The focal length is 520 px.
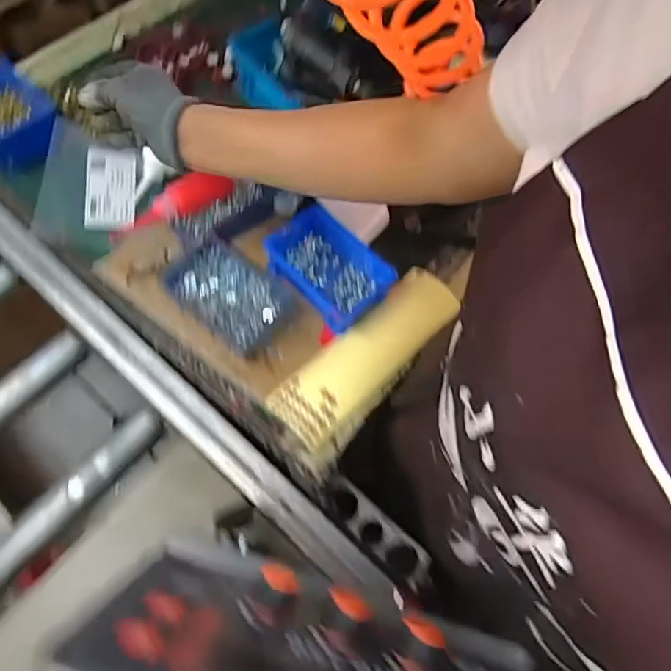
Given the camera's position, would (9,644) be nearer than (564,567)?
No

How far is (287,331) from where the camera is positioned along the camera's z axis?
25.08 inches

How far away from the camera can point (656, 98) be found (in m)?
0.18

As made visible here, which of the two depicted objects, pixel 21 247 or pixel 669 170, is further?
pixel 21 247

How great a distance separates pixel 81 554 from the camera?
1.758 feet

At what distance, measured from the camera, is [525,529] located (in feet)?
0.82

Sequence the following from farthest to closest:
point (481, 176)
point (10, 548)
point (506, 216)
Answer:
point (10, 548), point (481, 176), point (506, 216)

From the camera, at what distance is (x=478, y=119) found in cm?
32.1

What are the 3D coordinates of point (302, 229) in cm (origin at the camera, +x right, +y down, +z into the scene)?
(-4.4, -13.9, 66.4)

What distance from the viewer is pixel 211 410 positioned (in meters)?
0.62

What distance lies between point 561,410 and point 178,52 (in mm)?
812

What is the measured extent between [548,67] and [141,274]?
52.5cm

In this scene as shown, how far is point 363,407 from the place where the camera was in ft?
1.98

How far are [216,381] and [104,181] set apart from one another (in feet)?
1.02

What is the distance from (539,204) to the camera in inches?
9.29

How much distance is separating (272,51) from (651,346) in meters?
0.73

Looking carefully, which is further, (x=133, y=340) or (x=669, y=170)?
(x=133, y=340)

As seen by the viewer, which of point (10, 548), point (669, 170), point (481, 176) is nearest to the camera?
point (669, 170)

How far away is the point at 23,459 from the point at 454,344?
42.77 inches

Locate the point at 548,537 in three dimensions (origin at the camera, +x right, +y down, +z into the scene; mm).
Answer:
(89, 84, 233)

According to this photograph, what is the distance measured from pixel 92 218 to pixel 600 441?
25.38 inches

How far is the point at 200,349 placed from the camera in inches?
24.37

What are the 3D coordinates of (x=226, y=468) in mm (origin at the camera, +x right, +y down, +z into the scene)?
(-123, 145, 587)
